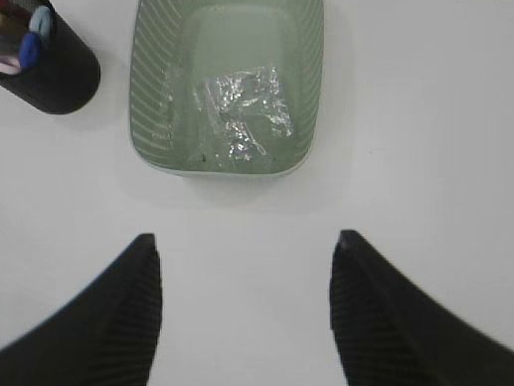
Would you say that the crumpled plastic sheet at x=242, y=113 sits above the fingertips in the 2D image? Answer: Yes
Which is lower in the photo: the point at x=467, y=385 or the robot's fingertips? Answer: The point at x=467, y=385
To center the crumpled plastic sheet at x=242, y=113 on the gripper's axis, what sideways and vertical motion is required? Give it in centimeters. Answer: 0.4 centimeters right, then 9.3 centimeters down
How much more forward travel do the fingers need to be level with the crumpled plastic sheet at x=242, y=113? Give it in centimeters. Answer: 33.5 centimeters
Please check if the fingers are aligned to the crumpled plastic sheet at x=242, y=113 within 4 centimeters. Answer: No
